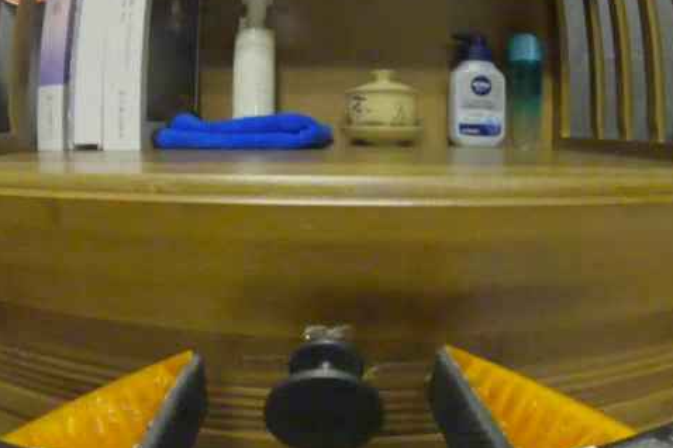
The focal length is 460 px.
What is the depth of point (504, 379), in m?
0.115
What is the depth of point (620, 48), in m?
0.329
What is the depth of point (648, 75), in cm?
29.0
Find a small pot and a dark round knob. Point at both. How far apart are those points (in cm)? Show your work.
Small pot: at (383, 100), depth ≈ 41.7 cm
Dark round knob: at (327, 414), depth ≈ 10.5 cm
Offset across the image ≈ 16.6 cm
Depth offset = 41.7 - 10.5 = 31.2 cm
Straight-line distance = √(offset across the image² + depth offset²) = √(16.6² + 31.2²) = 35.3 cm
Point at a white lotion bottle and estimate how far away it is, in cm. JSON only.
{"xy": [251, 65], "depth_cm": 44.8}
